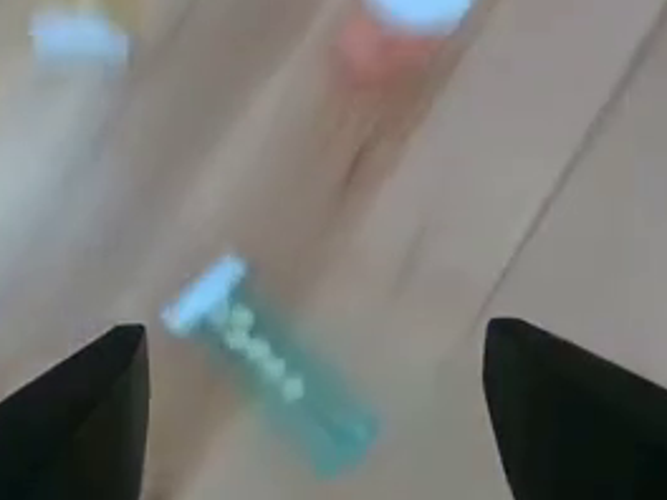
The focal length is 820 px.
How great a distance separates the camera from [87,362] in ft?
0.296

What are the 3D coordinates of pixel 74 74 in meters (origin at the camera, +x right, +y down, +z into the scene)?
(-0.077, -0.052, 0.235)

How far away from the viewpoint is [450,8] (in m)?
0.188

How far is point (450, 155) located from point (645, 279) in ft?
0.227

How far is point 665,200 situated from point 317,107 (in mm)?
110

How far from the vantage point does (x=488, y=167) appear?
25.3 cm

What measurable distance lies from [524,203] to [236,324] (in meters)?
0.094

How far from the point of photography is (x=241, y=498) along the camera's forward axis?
9.31 inches

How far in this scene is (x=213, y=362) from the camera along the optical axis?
0.777 ft

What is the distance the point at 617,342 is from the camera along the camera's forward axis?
256 mm

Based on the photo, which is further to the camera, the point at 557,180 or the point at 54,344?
the point at 557,180

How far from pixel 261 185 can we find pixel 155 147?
0.033 meters

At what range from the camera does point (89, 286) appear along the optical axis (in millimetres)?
232

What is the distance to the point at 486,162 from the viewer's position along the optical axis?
0.829 feet

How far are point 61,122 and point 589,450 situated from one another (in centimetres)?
19.2

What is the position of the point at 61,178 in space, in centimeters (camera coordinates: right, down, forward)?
(-8.0, -2.1, 23.3)

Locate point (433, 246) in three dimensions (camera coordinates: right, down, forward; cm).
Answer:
(2.9, -0.1, 24.9)

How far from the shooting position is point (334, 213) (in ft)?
0.803

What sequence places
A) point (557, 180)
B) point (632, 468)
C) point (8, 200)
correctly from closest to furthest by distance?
point (632, 468)
point (8, 200)
point (557, 180)

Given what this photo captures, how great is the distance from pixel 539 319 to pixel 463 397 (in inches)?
1.29

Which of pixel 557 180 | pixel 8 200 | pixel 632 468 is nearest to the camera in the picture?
pixel 632 468

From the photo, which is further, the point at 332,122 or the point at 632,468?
the point at 332,122
